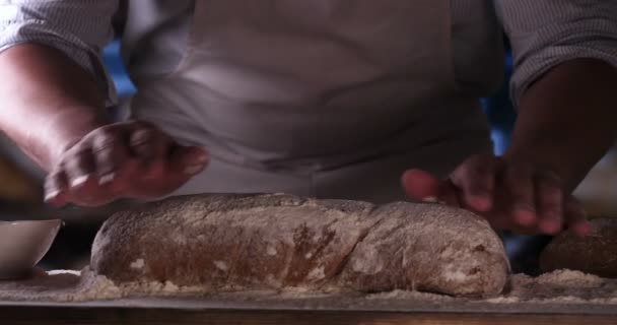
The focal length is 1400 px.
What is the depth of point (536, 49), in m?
1.47
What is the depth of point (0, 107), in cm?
137.0
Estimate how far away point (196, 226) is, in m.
1.14
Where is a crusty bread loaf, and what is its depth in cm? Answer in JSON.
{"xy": [301, 247], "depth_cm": 113.1}
